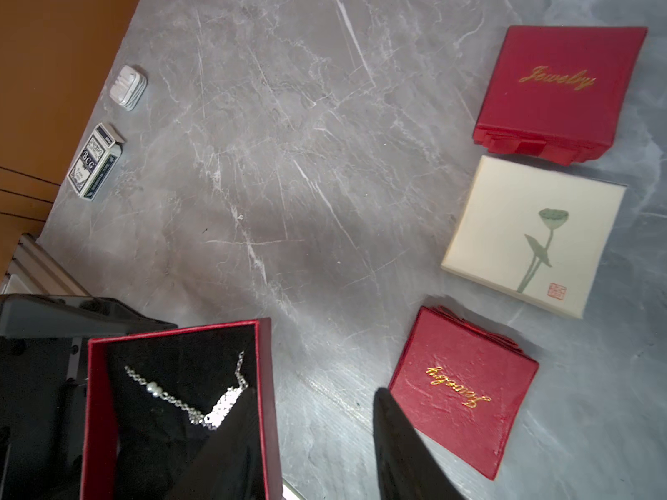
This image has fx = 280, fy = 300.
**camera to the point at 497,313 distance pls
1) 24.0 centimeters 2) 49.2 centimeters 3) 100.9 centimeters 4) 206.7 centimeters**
1

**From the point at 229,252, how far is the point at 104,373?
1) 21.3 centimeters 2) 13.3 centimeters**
1

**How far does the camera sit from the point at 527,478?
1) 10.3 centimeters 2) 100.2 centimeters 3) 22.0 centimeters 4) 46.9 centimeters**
3

